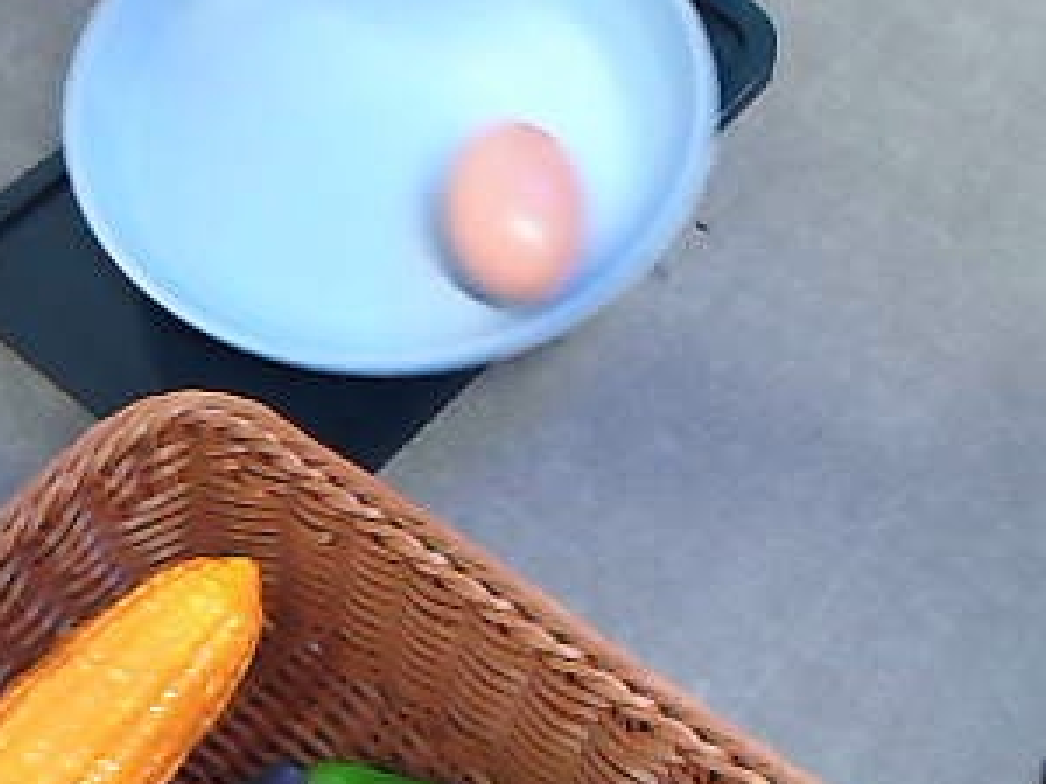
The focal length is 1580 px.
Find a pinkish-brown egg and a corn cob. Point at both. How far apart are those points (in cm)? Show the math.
Pinkish-brown egg: pixel (519, 208), depth ≈ 51.8 cm
Corn cob: pixel (43, 771), depth ≈ 39.4 cm
Offset in the image plane ≈ 18.7 cm
Depth offset = 51.8 - 39.4 = 12.4 cm
Distance = √(offset in the image plane² + depth offset²) = √(18.7² + 12.4²) = 22.4 cm
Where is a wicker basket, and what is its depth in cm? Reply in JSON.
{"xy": [589, 698], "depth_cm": 41.0}
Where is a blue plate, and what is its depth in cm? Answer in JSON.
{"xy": [288, 103], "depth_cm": 57.6}
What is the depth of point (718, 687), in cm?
47.1
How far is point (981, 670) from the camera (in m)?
0.478
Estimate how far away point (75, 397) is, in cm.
51.3
